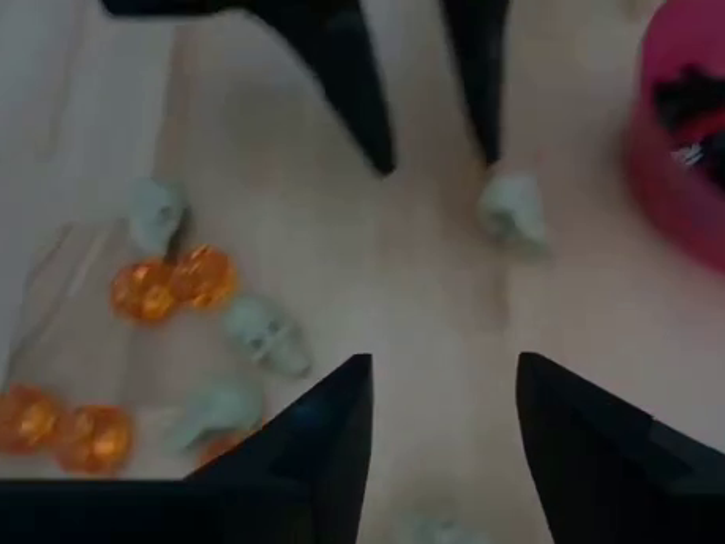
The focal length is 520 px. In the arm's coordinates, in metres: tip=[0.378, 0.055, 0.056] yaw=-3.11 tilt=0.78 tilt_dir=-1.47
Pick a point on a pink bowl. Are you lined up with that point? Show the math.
Pink bowl: at (719, 238)
Going straight down, the gripper lands at: (440, 425)
Offset right in the image ~ 0.090 m
Offset up in the image ~ 0.053 m
Image right, in the arm's axes = (cos(yaw), sin(yaw)) = (cos(-3.11), sin(-3.11)) = (-1.000, -0.032)
Image up, in the arm's axes = (-sin(yaw), cos(yaw)) = (0.032, -1.000)
Move = offset right * image right + offset up * image up = 0.090 * (-1.000, -0.032) + 0.053 * (0.032, -1.000) = (-0.088, -0.056) m
Target = tip + move = (0.378, 0.055) + (-0.088, -0.056) = (0.290, -0.001) m
Distance to move = sqrt((-0.088)**2 + (-0.056)**2) = 0.104 m
Lined up (within 0.02 m)? 0.104 >= 0.02, so no
